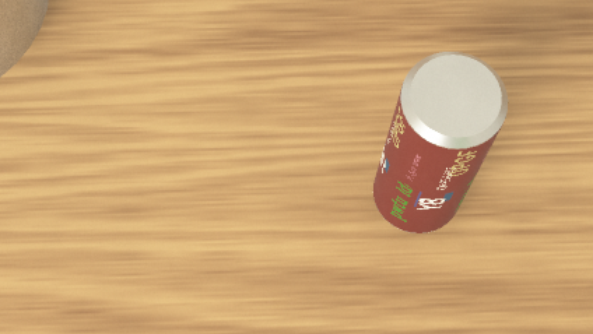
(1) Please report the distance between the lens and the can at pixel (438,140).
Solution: 52.6 cm
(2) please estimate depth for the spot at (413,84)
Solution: 53.4 cm
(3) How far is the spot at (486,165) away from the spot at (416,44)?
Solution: 9.3 cm
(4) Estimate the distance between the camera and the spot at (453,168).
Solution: 55.0 cm
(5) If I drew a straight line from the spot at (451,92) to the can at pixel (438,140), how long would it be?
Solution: 2.6 cm
